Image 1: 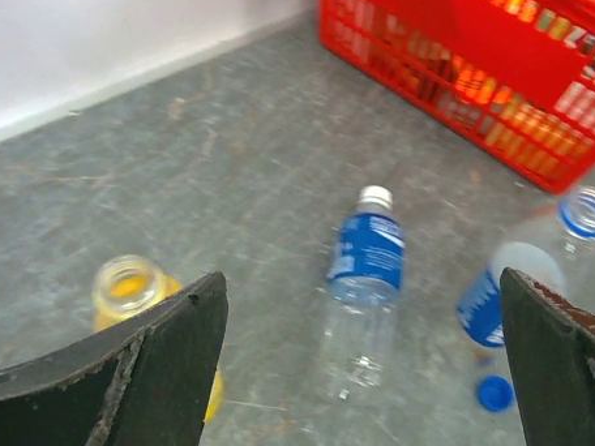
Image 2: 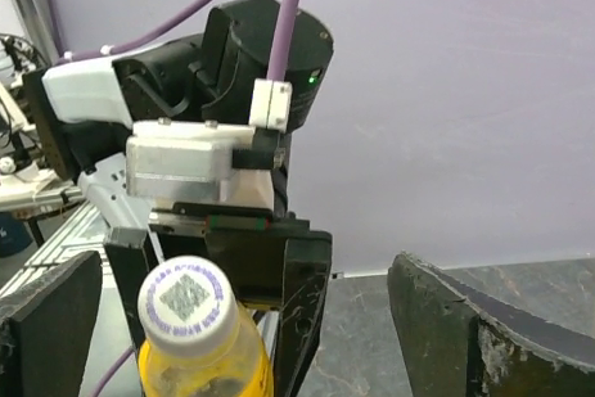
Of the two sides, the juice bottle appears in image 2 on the left.
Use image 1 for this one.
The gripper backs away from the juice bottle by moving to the right.
